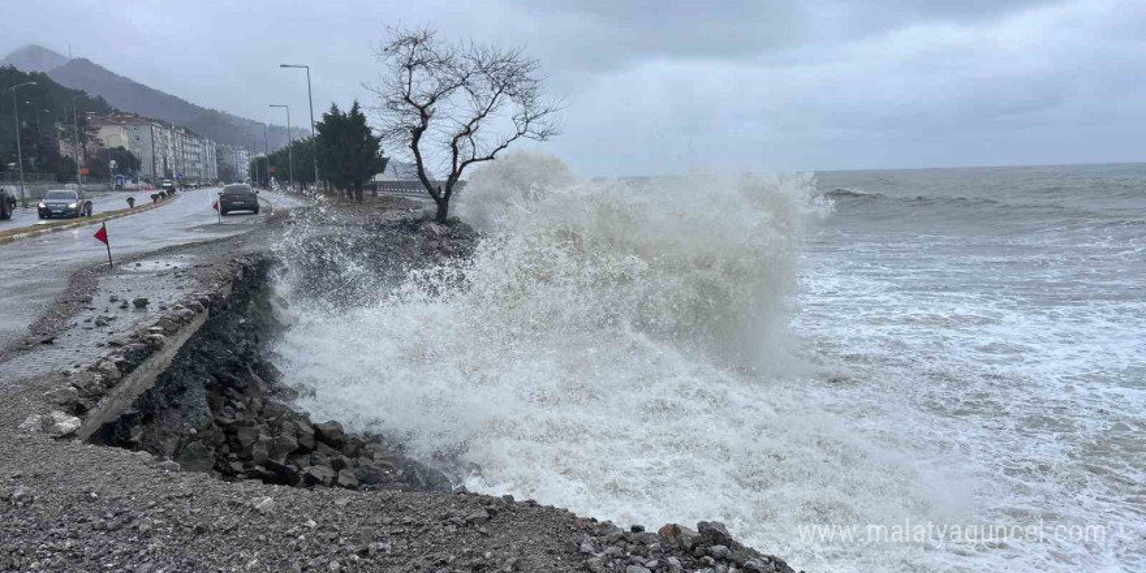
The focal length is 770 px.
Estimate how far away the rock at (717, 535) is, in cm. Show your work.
Edge pixels: (697, 531), (732, 535)
Physical size ~ 18.7 cm
Size in pixels = sqrt((732 - 697)**2 + (535 - 531)**2) = 35 px
Distance = focal length * physical size / size in pixels = 770 * 18.7 / 35 = 411.4 cm
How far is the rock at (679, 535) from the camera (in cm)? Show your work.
Edge pixels: (659, 529), (698, 543)
Physical size ~ 22.7 cm
Size in pixels = sqrt((698 - 659)**2 + (543 - 529)**2) = 41 px
Distance = focal length * physical size / size in pixels = 770 * 22.7 / 41 = 426.3 cm
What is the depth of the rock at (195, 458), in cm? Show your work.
Edge pixels: (177, 459), (214, 459)
Physical size ~ 29.1 cm
Size in pixels = 214 - 177 = 37 px
Distance = focal length * physical size / size in pixels = 770 * 29.1 / 37 = 605.6 cm
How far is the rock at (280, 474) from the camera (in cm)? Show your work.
Edge pixels: (264, 467), (301, 476)
Physical size ~ 28.7 cm
Size in pixels = sqrt((301 - 264)**2 + (476 - 467)**2) = 38 px
Distance = focal length * physical size / size in pixels = 770 * 28.7 / 38 = 581.6 cm
